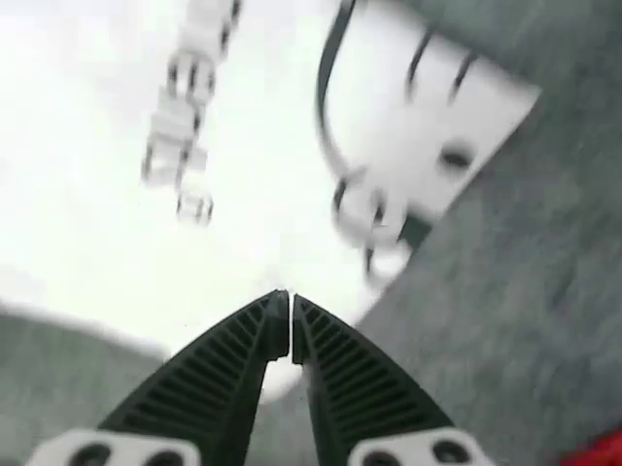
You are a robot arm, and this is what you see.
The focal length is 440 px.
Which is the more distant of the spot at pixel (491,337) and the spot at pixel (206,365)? the spot at pixel (491,337)
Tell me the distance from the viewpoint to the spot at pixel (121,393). 8.4 inches
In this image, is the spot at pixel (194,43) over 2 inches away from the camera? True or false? true
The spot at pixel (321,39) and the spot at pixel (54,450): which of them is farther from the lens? the spot at pixel (321,39)
